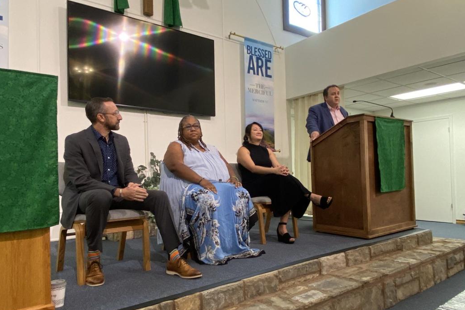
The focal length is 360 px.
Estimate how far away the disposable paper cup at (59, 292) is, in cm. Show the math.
Opposite edges: (58, 279), (58, 308)
Actual size ≈ 12.1 cm
Apparent size = 308 - 279 = 29 px
Depth = focal length · actual size / apparent size = 360 · 12.1 / 29 = 150.2 cm
